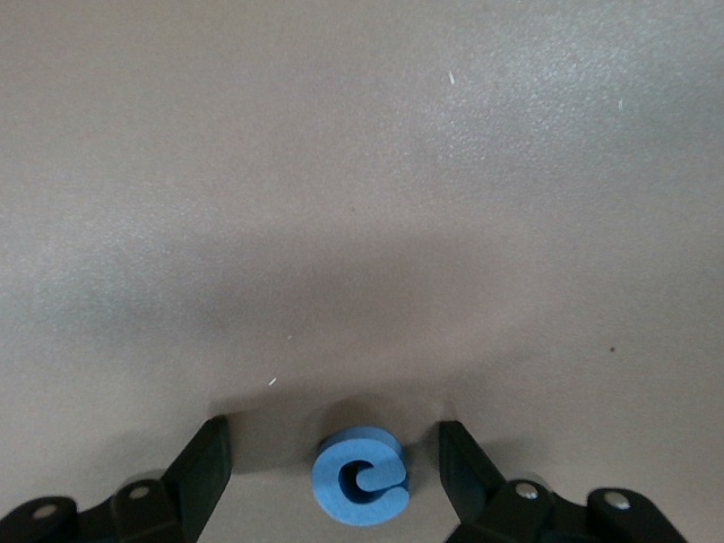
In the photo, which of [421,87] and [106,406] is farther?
[106,406]

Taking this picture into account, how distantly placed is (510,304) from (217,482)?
0.11 metres

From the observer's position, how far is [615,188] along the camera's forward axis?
130 mm

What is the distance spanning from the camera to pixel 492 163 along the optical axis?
131mm

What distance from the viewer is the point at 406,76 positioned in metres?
0.13

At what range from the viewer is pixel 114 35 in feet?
0.43

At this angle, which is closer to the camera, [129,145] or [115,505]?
[115,505]

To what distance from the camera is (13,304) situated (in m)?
0.15

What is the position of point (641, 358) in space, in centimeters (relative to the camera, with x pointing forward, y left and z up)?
(13.8, -8.8, -2.7)

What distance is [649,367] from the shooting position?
0.452 feet

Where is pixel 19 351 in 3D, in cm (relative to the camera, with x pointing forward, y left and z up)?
(14.9, 11.8, -2.7)

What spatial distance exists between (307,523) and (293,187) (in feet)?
0.38

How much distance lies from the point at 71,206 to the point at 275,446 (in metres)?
0.10

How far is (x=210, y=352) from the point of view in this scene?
0.14 meters

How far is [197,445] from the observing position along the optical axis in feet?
0.44

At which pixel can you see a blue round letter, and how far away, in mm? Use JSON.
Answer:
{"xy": [359, 476], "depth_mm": 142}

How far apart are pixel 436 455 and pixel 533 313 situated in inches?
2.25
